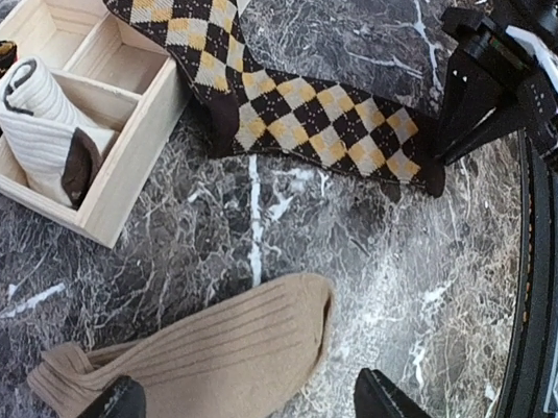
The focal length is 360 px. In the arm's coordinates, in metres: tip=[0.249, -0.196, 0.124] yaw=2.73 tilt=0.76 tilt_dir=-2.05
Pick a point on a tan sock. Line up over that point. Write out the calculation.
Tan sock: at (220, 369)
Spot straight below the gripper: (240, 363)
Offset right in the picture ≈ -0.010 m
Offset up in the picture ≈ -0.003 m
Picture right, in the arm's axes = (cos(yaw), sin(yaw)) = (cos(2.73), sin(2.73)) = (-0.916, 0.400)
Picture up, in the arm's axes = (-sin(yaw), cos(yaw)) = (-0.400, -0.916)
Move = offset right * picture right + offset up * picture up = -0.010 * (-0.916, 0.400) + (-0.003) * (-0.400, -0.916) = (0.010, -0.001) m
Goal = tip + move = (0.249, -0.196) + (0.010, -0.001) = (0.259, -0.197) m
Distance to move = sqrt(0.010^2 + (-0.001)^2) = 0.010 m
Lined up already (within 0.02 m)? 0.010 < 0.02, so yes
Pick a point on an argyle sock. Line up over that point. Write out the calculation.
Argyle sock: at (340, 128)
Spot straight below the gripper: (240, 363)
Offset right in the picture ≈ 0.074 m
Offset up in the picture ≈ 0.151 m
Picture right, in the arm's axes = (cos(yaw), sin(yaw)) = (cos(2.73), sin(2.73)) = (-0.916, 0.400)
Picture up, in the arm's axes = (-sin(yaw), cos(yaw)) = (-0.400, -0.916)
Move = offset right * picture right + offset up * picture up = 0.074 * (-0.916, 0.400) + 0.151 * (-0.400, -0.916) = (-0.128, -0.109) m
Goal = tip + move = (0.249, -0.196) + (-0.128, -0.109) = (0.121, -0.305) m
Distance to move = sqrt((-0.128)^2 + (-0.109)^2) = 0.168 m
Lined up already (within 0.02 m)? 0.168 >= 0.02, so no
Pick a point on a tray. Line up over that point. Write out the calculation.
Tray: at (113, 72)
Spot straight below the gripper: (240, 363)
Offset right in the picture ≈ -0.097 m
Offset up in the picture ≈ 0.204 m
Picture right, in the arm's axes = (cos(yaw), sin(yaw)) = (cos(2.73), sin(2.73)) = (-0.916, 0.400)
Picture up, in the arm's axes = (-sin(yaw), cos(yaw)) = (-0.400, -0.916)
Move = offset right * picture right + offset up * picture up = -0.097 * (-0.916, 0.400) + 0.204 * (-0.400, -0.916) = (0.007, -0.226) m
Goal = tip + move = (0.249, -0.196) + (0.007, -0.226) = (0.256, -0.422) m
Distance to move = sqrt(0.007^2 + (-0.226)^2) = 0.226 m
Lined up already (within 0.02 m)? 0.226 >= 0.02, so no
